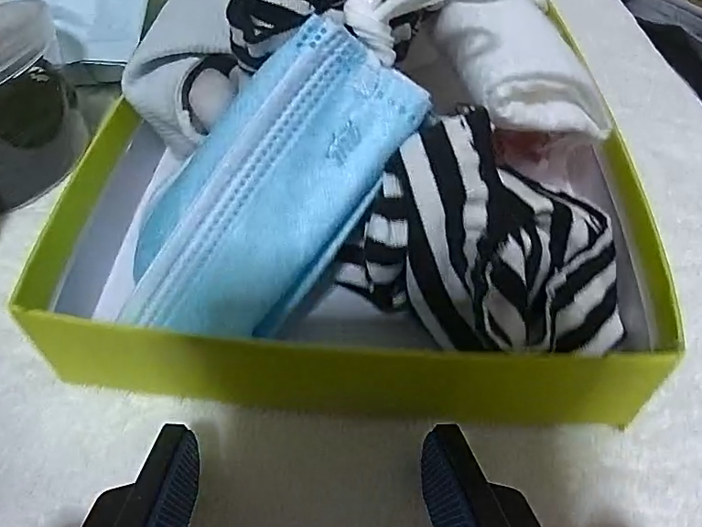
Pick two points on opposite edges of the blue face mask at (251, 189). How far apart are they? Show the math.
Actual size ≈ 4.0 cm
Edge pixels: (198, 148), (335, 254)
Size in the image = √((335 - 198)² + (254 - 148)²) = 173 px
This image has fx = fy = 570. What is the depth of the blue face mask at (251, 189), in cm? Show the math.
Distance = focal length · actual size / size in the image = 570 · 4.0 / 173 = 13.2 cm
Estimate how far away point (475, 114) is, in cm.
11.0
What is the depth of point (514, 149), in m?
0.14
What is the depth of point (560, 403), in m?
0.12
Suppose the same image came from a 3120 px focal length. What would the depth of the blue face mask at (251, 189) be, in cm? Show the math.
Distance = focal length · actual size / size in the image = 3120 · 4.0 / 173 = 72.1 cm
